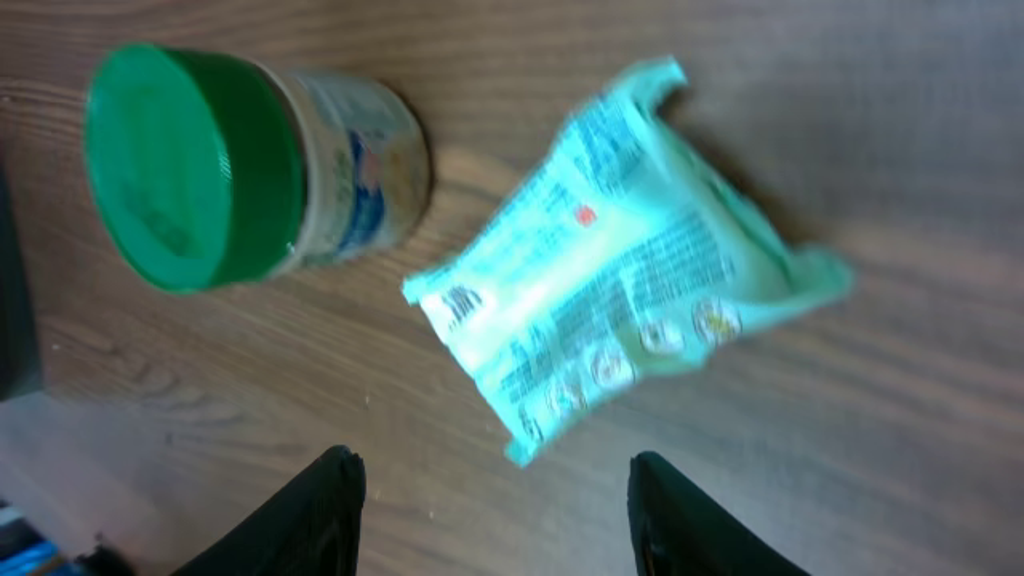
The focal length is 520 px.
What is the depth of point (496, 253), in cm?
15.8
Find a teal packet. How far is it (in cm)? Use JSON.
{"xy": [628, 266], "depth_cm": 13.7}
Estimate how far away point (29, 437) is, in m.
0.457
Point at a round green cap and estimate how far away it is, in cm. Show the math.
Position in the image: (194, 157)
Edge pixels: (195, 52), (195, 290)
Size in pixels = 290 - 52 = 238 px
Physical size ≈ 6.2 cm
Distance = focal length · physical size / size in pixels = 520 · 6.2 / 238 = 13.5 cm
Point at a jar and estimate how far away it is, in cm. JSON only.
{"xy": [258, 165], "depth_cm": 13.3}
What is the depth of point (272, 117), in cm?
13.7
